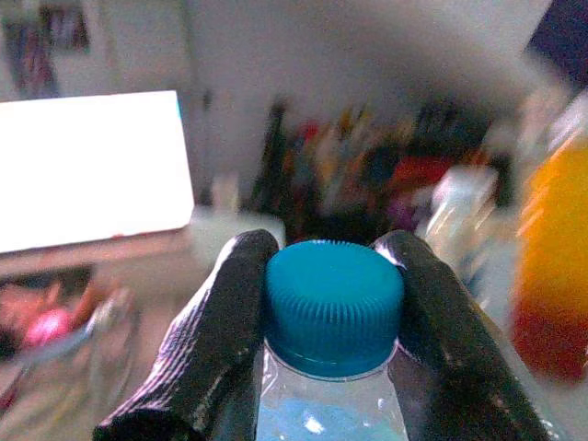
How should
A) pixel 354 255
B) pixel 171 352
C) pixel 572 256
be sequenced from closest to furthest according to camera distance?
pixel 171 352 < pixel 354 255 < pixel 572 256

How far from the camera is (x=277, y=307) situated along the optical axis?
71 millimetres

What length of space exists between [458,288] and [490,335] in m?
0.010

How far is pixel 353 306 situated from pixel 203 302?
0.087 ft

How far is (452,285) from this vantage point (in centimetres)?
7.0

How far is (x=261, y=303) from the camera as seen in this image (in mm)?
74

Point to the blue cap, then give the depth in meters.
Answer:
[335, 305], 0.067 meters

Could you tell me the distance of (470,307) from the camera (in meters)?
0.066

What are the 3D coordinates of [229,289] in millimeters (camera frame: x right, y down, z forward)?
(-12, 12, 67)

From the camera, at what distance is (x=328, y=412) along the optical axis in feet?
0.328

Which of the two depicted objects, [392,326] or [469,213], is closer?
[392,326]

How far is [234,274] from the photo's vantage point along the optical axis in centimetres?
7.1

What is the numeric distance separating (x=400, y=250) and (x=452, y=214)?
0.823 ft

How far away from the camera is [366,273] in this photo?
0.076 m

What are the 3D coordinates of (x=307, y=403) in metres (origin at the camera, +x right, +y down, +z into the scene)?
(0.004, 0.048, 0.098)

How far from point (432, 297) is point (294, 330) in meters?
0.026

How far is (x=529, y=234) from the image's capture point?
0.831 ft

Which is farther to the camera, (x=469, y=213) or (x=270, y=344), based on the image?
(x=469, y=213)
